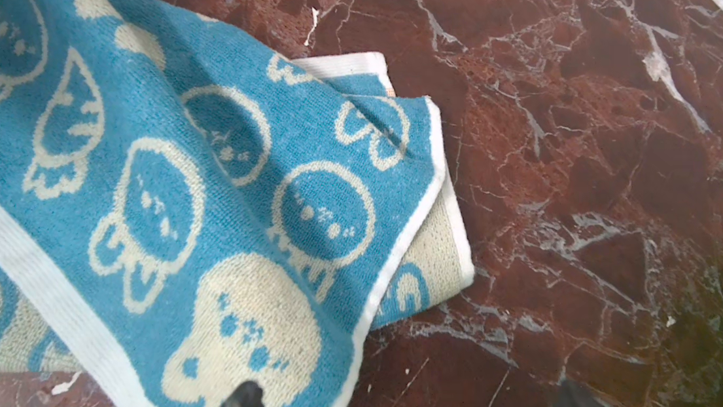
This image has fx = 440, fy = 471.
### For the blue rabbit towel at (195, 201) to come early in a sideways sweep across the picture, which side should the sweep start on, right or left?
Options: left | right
left

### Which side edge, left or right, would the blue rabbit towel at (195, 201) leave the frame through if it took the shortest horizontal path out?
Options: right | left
left

